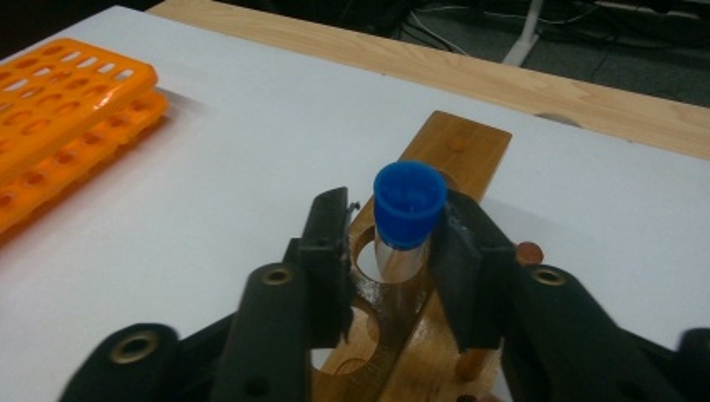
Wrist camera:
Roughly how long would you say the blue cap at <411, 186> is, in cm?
1.8 cm
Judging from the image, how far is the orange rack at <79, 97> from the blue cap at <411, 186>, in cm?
28.7 cm
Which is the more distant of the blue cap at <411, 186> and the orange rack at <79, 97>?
the orange rack
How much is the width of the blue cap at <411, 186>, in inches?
0.5 in
